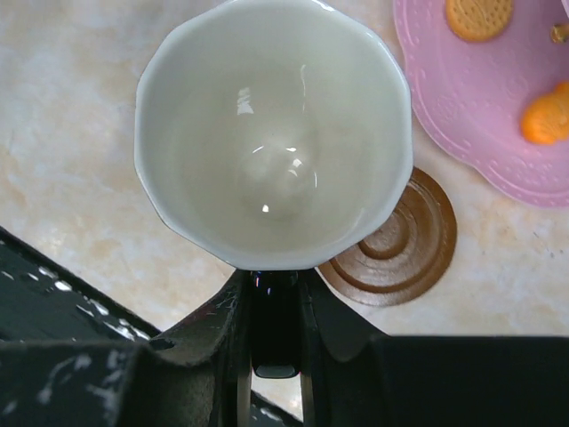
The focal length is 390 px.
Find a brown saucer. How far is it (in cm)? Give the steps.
Pixel: (393, 266)
Endpoints: (353, 299), (448, 201)
Span in pixels = √((448 − 353)² + (299 − 201)²) = 136 px
Physical span ≈ 10.2 cm
Distance from the camera = focal length × physical span / span in pixels = 390 × 10.2 / 136 = 29.2 cm
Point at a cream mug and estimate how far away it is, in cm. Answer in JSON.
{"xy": [228, 156], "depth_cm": 13.8}
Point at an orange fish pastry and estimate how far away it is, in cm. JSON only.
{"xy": [563, 108], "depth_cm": 27.3}
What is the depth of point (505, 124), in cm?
28.9
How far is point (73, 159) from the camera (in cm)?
29.2
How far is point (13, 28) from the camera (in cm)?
28.9
